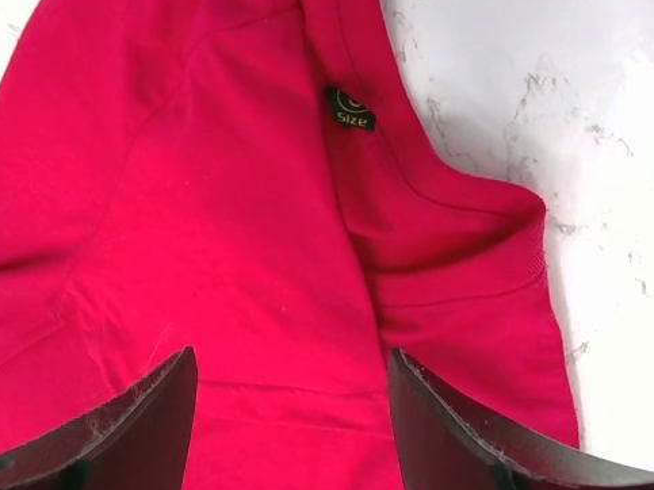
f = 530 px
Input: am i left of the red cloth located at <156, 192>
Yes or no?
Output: no
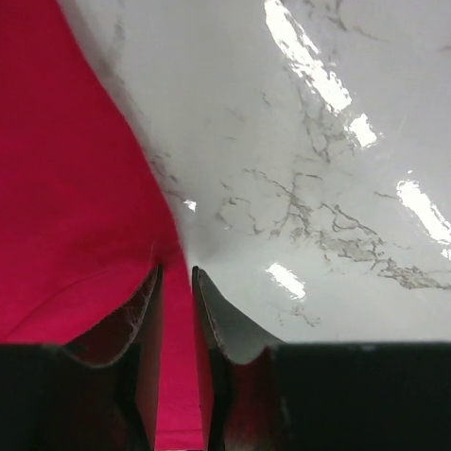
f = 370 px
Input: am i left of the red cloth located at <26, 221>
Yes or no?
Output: no
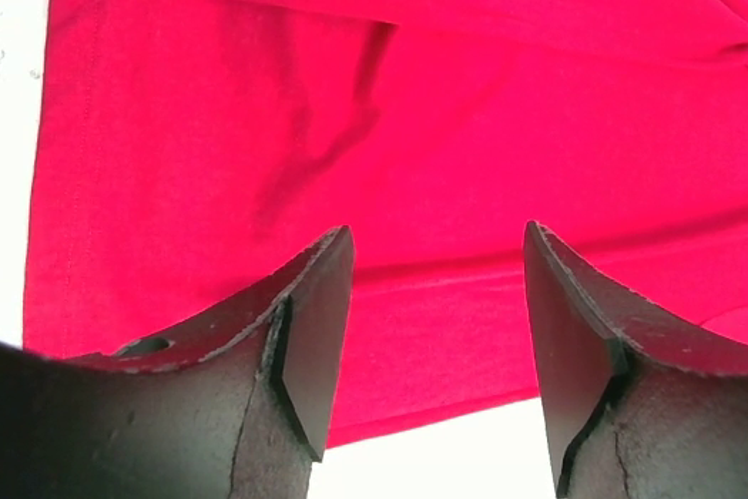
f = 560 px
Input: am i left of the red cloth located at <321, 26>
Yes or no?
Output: no
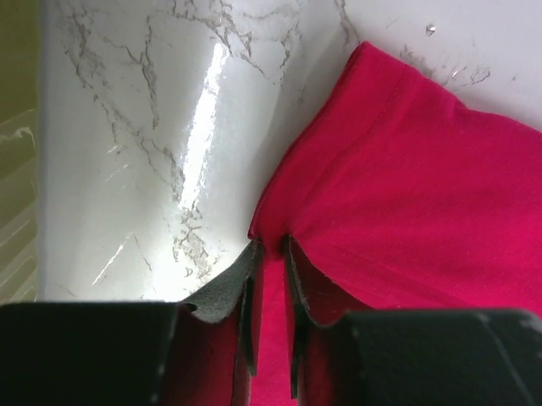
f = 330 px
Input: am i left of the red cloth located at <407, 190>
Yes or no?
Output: yes
